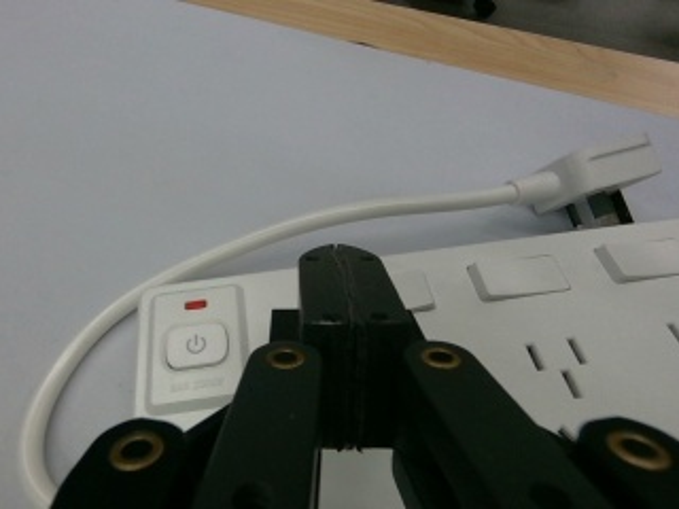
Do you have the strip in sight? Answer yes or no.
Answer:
yes
